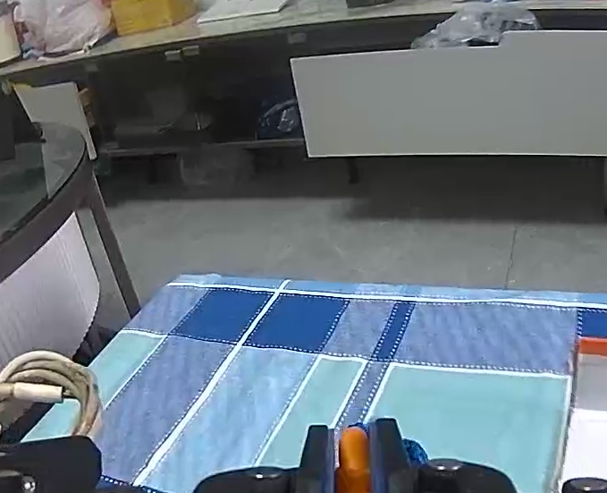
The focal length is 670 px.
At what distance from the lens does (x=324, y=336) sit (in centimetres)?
44.1

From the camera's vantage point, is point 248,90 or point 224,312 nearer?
point 224,312

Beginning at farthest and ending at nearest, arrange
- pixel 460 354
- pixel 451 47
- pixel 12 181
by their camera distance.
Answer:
pixel 451 47 > pixel 12 181 > pixel 460 354

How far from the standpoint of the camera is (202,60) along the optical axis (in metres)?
1.437

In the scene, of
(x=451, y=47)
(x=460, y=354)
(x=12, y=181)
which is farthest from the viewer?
(x=451, y=47)

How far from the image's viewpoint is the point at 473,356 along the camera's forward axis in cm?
39.2

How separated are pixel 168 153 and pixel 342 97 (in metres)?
0.628

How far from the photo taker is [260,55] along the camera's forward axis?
1374 mm

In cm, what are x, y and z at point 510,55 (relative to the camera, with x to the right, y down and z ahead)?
(34.6, -32.8, 105.7)

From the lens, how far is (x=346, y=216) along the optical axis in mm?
1397

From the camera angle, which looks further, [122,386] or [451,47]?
[451,47]

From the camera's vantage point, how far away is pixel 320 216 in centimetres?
142.7

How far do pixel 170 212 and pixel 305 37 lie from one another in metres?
0.555

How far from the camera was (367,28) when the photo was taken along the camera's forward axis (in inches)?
47.26

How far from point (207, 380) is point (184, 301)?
107 mm

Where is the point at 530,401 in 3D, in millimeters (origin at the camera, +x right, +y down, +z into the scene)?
(126, 86, 348)

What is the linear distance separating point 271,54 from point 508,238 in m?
0.619

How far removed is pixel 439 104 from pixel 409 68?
0.272 ft

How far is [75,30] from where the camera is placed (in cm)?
147.2

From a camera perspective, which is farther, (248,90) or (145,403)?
(248,90)

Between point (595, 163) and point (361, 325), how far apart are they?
3.746 ft

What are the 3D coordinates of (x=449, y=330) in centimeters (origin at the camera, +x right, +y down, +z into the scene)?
(9.5, 5.5, 42.2)

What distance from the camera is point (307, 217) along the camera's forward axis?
1.427 metres
